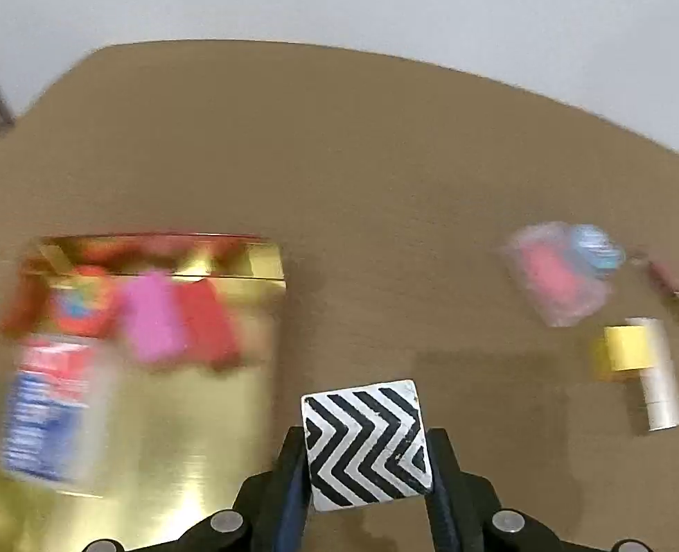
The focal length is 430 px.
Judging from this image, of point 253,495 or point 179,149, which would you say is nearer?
point 253,495

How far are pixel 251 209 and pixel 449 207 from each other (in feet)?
0.502

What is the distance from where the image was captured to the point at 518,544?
6.3cm

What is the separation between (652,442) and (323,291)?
0.249 m

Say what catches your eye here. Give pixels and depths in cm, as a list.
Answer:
- gold toffee tin [150,416]: 22.4 cm
- black-and-white zigzag block [366,455]: 9.8 cm

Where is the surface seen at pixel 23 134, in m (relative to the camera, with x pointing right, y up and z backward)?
(-0.382, 0.183, -0.397)

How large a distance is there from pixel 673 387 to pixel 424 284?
0.206 m

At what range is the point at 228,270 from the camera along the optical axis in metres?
0.271

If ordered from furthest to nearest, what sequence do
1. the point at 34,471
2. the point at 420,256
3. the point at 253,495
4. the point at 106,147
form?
the point at 106,147
the point at 420,256
the point at 34,471
the point at 253,495

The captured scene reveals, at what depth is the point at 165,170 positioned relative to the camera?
0.359m

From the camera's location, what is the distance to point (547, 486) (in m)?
0.204

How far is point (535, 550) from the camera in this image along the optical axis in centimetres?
6.0

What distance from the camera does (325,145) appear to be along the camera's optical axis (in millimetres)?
370

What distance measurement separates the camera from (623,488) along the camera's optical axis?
0.200 m

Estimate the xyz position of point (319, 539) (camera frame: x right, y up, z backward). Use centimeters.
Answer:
(-1.2, -13.4, -19.1)

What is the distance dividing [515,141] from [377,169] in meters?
0.146

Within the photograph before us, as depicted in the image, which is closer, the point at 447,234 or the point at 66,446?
the point at 66,446

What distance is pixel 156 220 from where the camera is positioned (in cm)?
32.9
